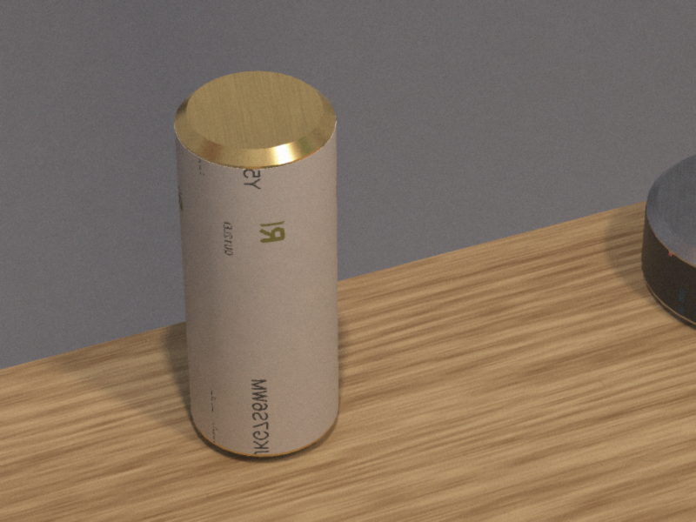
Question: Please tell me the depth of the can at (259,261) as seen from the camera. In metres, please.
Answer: 0.802

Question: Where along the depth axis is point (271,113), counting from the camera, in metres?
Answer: 0.795

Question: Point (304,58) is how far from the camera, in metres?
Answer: 2.292

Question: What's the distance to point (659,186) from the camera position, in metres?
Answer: 0.929

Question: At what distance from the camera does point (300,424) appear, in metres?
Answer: 0.852

